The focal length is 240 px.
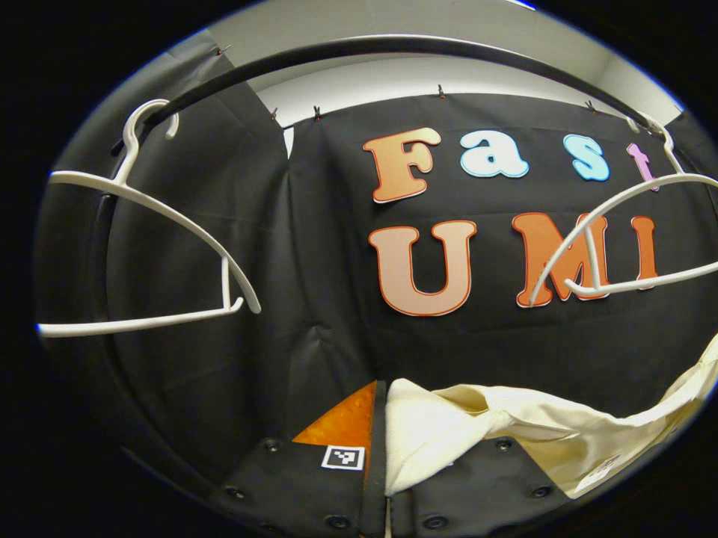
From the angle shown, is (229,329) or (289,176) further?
(289,176)

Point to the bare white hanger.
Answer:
[631,224]

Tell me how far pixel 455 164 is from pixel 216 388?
0.93 meters

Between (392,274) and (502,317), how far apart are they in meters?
0.35

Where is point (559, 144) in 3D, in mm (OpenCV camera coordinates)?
(651, -494, 481)

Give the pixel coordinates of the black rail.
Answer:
[389, 46]

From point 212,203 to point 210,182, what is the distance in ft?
0.20

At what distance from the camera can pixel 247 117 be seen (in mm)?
587

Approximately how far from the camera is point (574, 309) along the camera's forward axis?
0.47 m

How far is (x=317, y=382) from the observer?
663 mm

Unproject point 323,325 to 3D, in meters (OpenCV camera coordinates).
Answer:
(-0.118, 0.206, 0.750)

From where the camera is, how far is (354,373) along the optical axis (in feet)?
2.43

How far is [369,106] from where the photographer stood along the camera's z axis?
0.79m

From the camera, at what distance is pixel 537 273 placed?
0.53 m

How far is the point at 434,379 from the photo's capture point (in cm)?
65.3

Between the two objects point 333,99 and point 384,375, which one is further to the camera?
point 333,99

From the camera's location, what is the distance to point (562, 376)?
472 millimetres

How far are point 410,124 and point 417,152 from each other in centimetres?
17.2

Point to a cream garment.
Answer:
(546,430)

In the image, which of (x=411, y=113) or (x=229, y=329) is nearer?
(x=229, y=329)
